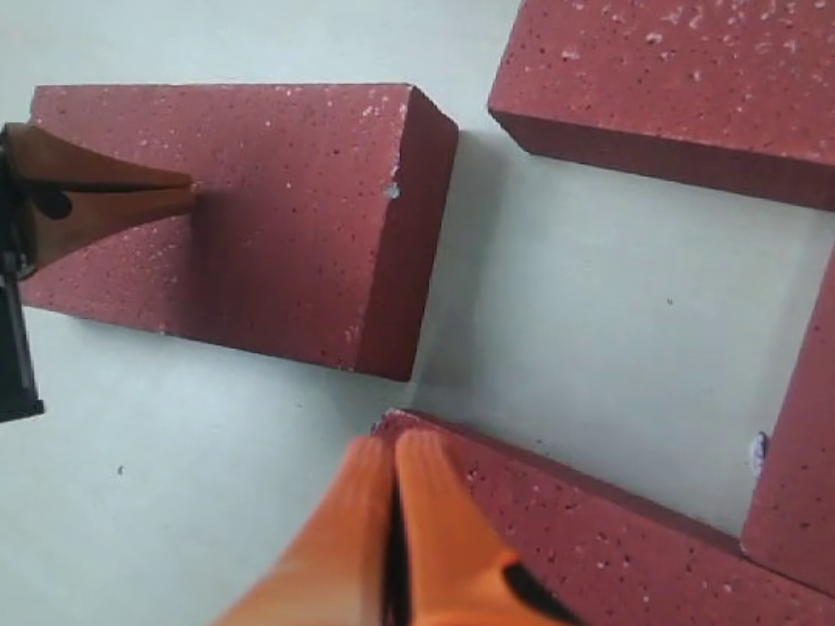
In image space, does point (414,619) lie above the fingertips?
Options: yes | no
no
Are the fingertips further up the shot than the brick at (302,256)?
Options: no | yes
no
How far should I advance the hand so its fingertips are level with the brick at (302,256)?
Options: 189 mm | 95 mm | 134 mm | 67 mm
189 mm
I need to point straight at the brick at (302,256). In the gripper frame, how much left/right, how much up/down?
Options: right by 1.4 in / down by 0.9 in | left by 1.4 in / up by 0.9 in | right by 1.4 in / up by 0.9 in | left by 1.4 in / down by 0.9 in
left by 1.4 in / down by 0.9 in
